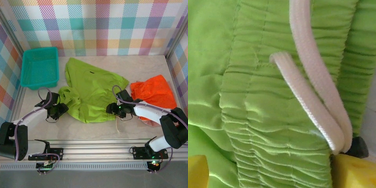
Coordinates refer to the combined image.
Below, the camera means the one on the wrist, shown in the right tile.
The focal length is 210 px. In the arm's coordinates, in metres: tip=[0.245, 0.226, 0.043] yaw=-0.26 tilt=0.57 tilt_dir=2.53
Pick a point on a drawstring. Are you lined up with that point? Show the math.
Drawstring: pixel (309, 60)
Where the gripper would land: (267, 165)
Error right in the picture ≈ 0.016 m
Error up in the picture ≈ 0.047 m
Picture right, in the arm's axes = (cos(yaw), sin(yaw)) = (cos(-0.26), sin(-0.26)) = (0.966, -0.257)
Picture up, in the arm's axes = (-sin(yaw), cos(yaw)) = (0.257, 0.966)
Move = error right * picture right + error up * picture up = 0.016 * (0.966, -0.257) + 0.047 * (0.257, 0.966) = (0.028, 0.041) m
Goal = tip + move = (0.245, 0.226) + (0.028, 0.041) = (0.273, 0.267) m
Length of the move = sqrt(0.028^2 + 0.041^2) = 0.050 m
Lined up (within 0.02 m)? 0.050 >= 0.02, so no
